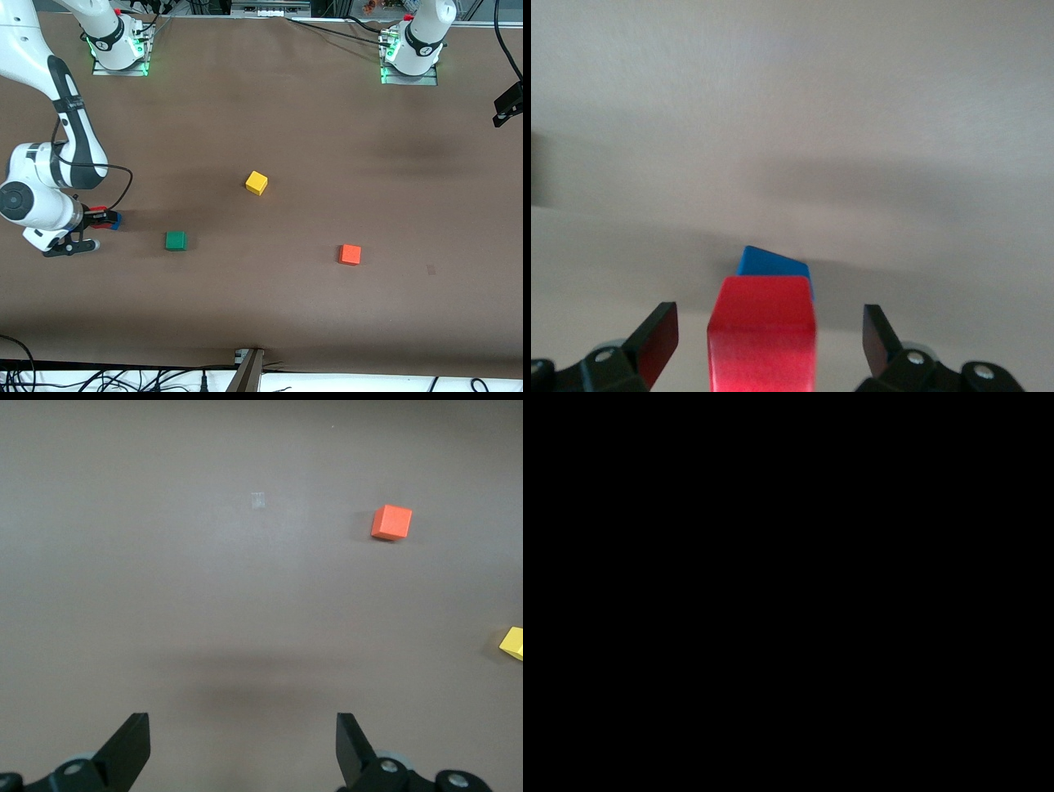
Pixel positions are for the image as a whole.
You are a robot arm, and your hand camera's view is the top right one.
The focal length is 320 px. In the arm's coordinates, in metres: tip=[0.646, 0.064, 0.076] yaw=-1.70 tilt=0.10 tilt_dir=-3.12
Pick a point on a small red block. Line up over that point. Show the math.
Small red block: pixel (764, 343)
Spot straight below the gripper: (773, 312)
Error right in the picture ≈ -0.004 m
Error up in the picture ≈ -0.009 m
Picture right, in the arm's axes = (cos(yaw), sin(yaw)) = (cos(-1.70), sin(-1.70)) = (-0.129, -0.992)
Picture up, in the arm's axes = (-sin(yaw), cos(yaw)) = (0.992, -0.129)
Move = error right · picture right + error up · picture up = -0.004 · (-0.129, -0.992) + (-0.009) · (0.992, -0.129) = (-0.008, 0.005) m
Goal = tip + move = (0.646, 0.064) + (-0.008, 0.005) = (0.638, 0.069) m
Length of the move = √((-0.008)² + 0.005²) = 0.009 m
Lined up before the move (within 0.02 m)? 0.009 < 0.02, so yes
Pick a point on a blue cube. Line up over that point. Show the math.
Blue cube: pixel (774, 264)
Spot straight below the gripper: (773, 312)
Error right in the picture ≈ -0.003 m
Error up in the picture ≈ -0.002 m
Picture right, in the arm's axes = (cos(yaw), sin(yaw)) = (cos(-1.70), sin(-1.70)) = (-0.129, -0.992)
Picture up, in the arm's axes = (-sin(yaw), cos(yaw)) = (0.992, -0.129)
Move = error right · picture right + error up · picture up = -0.003 · (-0.129, -0.992) + (-0.002) · (0.992, -0.129) = (-0.002, 0.003) m
Goal = tip + move = (0.646, 0.064) + (-0.002, 0.003) = (0.644, 0.067) m
Length of the move = √((-0.002)² + 0.003²) = 0.004 m
Lined up before the move (within 0.02 m)? 0.004 < 0.02, so yes
